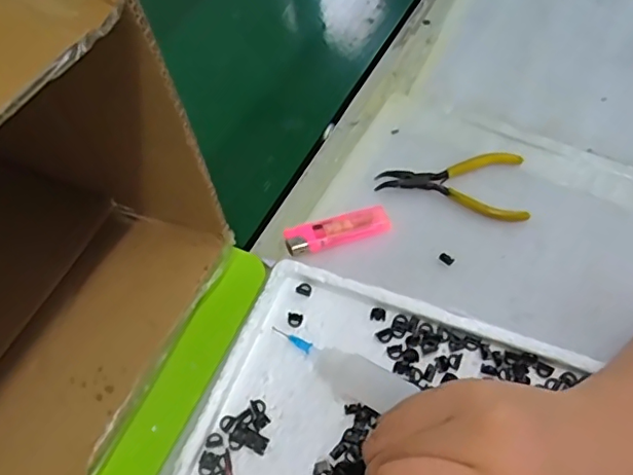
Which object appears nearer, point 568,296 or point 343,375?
point 343,375

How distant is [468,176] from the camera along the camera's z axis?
1.501 feet

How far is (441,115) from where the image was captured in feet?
1.643

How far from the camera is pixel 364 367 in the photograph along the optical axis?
0.349m

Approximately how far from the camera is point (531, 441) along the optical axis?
19.2 cm

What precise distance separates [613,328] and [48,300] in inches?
15.39

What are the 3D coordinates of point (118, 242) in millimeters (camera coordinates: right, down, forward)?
(-148, 3, 430)

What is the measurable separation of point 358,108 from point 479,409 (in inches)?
13.88

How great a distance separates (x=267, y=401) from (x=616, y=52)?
1.435 feet

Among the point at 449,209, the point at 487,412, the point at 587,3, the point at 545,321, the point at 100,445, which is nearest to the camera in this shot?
the point at 487,412

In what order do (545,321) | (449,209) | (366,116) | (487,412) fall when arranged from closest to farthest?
(487,412), (545,321), (449,209), (366,116)

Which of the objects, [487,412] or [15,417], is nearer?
[487,412]

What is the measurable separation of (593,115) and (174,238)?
1.180ft

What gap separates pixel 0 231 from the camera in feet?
1.297

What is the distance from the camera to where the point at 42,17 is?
24.3 cm

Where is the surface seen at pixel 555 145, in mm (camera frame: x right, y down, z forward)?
(198, -76, 474)

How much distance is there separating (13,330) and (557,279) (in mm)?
382

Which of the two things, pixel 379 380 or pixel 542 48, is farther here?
pixel 542 48

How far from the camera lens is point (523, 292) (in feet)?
1.320

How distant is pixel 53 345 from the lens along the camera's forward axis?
1.262ft

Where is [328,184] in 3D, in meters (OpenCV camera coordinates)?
(0.010, -0.044, 0.473)

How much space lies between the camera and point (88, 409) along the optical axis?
0.356 meters

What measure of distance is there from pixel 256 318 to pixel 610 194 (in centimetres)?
28.8
